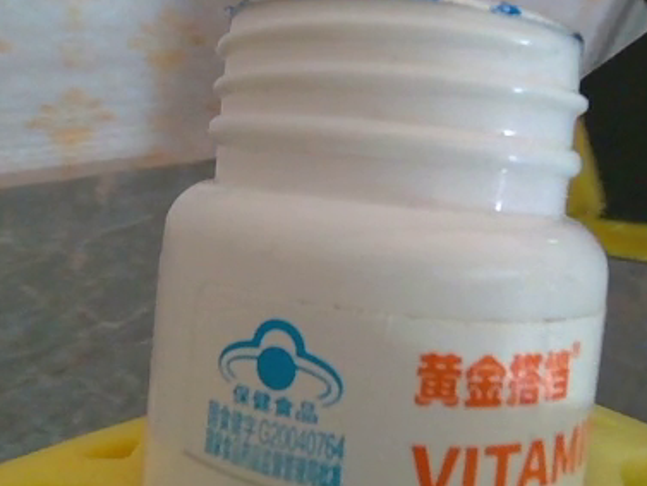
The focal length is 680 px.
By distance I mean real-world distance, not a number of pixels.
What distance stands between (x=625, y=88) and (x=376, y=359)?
0.478ft

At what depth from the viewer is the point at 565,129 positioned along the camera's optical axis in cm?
6.1

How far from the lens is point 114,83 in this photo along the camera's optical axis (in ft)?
1.648

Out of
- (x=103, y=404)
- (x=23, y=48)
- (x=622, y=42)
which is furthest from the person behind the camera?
(x=622, y=42)

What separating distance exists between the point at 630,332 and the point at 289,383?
543 mm

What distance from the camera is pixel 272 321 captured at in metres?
0.054

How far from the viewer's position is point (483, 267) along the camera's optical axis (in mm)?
53

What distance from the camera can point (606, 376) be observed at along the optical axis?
49.1 centimetres

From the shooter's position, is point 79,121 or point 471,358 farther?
point 79,121

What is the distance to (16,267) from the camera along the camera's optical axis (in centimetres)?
43.6

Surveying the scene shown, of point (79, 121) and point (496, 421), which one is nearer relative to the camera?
point (496, 421)

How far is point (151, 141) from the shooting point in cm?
55.5

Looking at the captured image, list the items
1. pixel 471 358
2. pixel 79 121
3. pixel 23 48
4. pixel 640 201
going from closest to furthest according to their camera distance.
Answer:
pixel 471 358, pixel 640 201, pixel 23 48, pixel 79 121

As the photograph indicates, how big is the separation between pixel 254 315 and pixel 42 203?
1.545 ft

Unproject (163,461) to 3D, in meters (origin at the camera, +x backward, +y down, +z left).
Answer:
(-0.063, 0.020, 0.014)

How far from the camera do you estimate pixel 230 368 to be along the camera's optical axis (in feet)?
0.186

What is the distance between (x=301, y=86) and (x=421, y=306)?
0.021m

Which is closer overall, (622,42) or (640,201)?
(640,201)

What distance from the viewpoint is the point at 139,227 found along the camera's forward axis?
1.609 feet

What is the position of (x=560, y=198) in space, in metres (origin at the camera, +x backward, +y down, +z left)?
(-0.062, -0.004, -0.022)

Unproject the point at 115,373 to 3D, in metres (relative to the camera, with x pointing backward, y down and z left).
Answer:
(-0.396, 0.074, 0.119)

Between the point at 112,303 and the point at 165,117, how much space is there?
0.593 feet

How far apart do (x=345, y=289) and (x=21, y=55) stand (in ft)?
1.535
